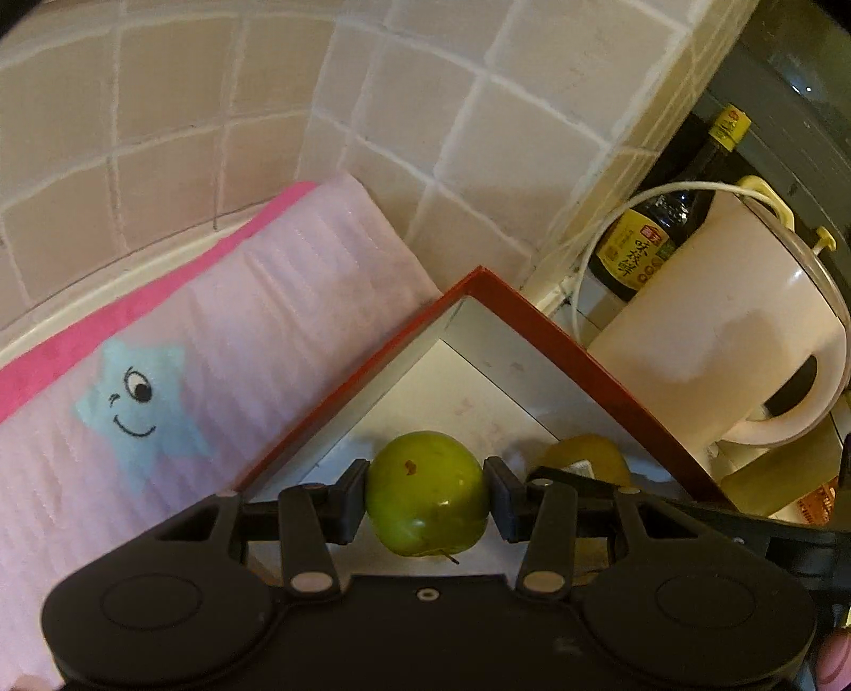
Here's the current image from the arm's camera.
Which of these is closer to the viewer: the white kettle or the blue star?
The blue star.
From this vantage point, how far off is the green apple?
123 millimeters.
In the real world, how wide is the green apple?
41 millimeters.
